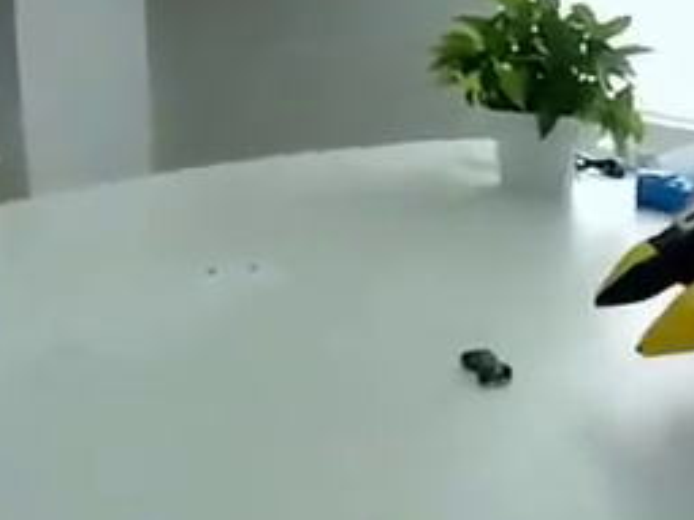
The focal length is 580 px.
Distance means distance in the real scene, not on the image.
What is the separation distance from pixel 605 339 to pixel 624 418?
0.334ft

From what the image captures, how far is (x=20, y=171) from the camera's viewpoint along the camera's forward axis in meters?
2.130

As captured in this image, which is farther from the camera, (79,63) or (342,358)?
(79,63)

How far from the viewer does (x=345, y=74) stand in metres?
2.513

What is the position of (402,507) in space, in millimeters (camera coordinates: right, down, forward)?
(25, 94, 207)

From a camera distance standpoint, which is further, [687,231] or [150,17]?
[150,17]

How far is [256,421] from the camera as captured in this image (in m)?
0.260

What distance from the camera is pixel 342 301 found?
16.33 inches

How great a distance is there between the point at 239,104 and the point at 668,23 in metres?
2.101

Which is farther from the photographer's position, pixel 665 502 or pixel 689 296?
pixel 689 296

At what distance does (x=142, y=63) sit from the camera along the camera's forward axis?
7.730 feet

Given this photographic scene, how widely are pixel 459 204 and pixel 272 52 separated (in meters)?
2.187

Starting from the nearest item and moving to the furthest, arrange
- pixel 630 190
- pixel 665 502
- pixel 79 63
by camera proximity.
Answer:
pixel 665 502 < pixel 630 190 < pixel 79 63

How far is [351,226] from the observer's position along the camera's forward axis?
627mm

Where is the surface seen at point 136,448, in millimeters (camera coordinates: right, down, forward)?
(-90, 83, 231)

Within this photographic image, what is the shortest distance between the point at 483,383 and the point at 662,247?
134 millimetres

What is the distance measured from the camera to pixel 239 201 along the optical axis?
753 mm

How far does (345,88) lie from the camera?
2530 mm

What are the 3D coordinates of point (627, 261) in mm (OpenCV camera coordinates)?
(166, -2, 308)

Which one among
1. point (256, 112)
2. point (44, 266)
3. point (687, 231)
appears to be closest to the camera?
point (687, 231)

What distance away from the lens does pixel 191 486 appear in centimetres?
21.1

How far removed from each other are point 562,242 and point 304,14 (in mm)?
2269

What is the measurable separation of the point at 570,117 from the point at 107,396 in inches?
30.63
